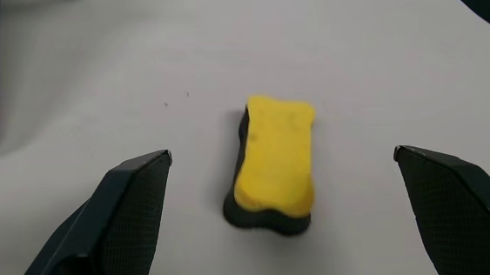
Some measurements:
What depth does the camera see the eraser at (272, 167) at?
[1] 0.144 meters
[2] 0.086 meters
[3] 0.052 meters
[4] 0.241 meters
[1]
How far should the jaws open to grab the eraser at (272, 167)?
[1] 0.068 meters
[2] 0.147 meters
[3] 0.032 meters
[3]
